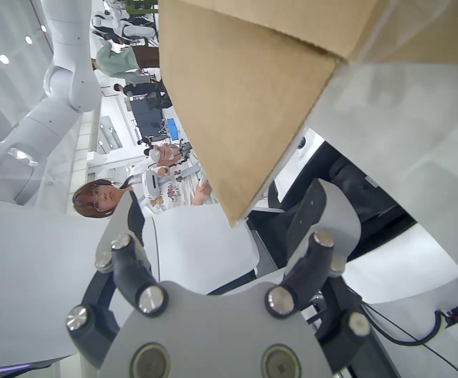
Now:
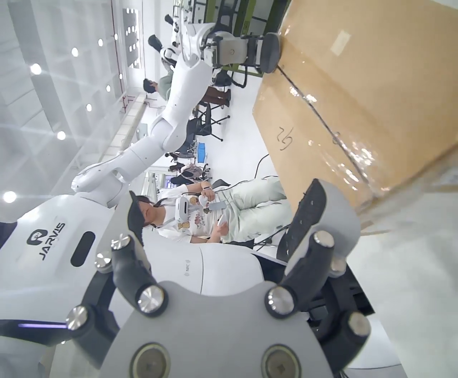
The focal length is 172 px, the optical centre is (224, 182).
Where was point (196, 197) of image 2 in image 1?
[166, 167]
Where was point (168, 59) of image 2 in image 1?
[99, 28]
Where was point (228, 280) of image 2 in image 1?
[196, 249]
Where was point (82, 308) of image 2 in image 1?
on the gripper
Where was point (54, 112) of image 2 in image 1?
out of view
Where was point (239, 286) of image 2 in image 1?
[216, 252]
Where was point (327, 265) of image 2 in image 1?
on the gripper
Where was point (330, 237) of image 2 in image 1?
on the gripper
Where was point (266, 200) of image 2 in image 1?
hidden
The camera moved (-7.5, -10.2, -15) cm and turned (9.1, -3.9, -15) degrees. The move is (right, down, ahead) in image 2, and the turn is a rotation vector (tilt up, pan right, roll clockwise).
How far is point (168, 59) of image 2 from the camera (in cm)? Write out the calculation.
Match in image 1: (99, 28)
Lens distortion: too large to triangulate
Depth by eye ≈ 279.8 cm
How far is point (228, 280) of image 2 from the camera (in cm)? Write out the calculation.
Match in image 1: (196, 249)
Lens distortion: small
With the camera's turn undone = (196, 249) rotated by (-9.1, 3.9, 15) degrees = (185, 272)
Parallax in x = 185 − 228 = -43 px
Pixels from centre = 185 − 224 = -39 px
Depth = (focal length × move right − pixels from centre × move ahead) ÷ parallax = (172 × (-7.5) − (-39) × (-15)) ÷ (-43) = (-1290 − 585) ÷ (-43) = -1875 ÷ (-43) = 43.6 cm
